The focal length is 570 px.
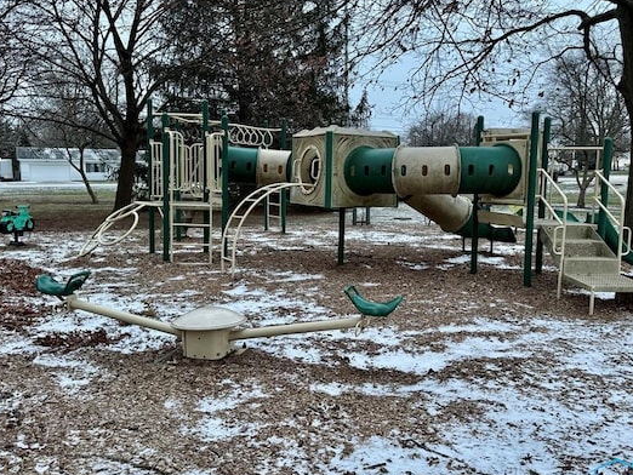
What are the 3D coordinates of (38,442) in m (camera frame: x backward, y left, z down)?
(-3.11, 1.48, 1.09)

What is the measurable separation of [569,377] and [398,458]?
1872 mm

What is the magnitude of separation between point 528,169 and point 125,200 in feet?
40.0

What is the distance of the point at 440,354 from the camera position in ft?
15.2

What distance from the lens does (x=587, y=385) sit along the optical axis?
13.1 ft

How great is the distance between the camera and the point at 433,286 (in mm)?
7519

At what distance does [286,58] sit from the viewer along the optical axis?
7.99m

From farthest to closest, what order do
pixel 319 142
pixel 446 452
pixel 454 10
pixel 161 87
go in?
pixel 161 87, pixel 319 142, pixel 454 10, pixel 446 452

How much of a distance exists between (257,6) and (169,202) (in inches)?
153

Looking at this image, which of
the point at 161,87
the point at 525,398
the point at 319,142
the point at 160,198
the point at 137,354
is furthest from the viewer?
the point at 161,87

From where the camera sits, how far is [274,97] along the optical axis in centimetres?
1743

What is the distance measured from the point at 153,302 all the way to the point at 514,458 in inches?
177

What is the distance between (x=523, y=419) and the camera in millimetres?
3428

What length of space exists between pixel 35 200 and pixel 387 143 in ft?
77.0

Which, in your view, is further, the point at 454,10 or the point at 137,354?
the point at 454,10

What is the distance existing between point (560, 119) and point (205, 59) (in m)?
17.3

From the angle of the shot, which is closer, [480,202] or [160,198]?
[480,202]

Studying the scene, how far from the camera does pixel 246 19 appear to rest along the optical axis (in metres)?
7.44

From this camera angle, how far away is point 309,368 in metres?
4.30

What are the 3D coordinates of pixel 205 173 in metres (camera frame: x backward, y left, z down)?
(-9.85, 1.91, -1.10)

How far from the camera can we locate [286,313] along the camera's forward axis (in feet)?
19.5

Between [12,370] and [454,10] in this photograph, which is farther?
[454,10]

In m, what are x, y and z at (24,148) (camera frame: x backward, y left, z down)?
(-65.07, 32.89, -10.09)
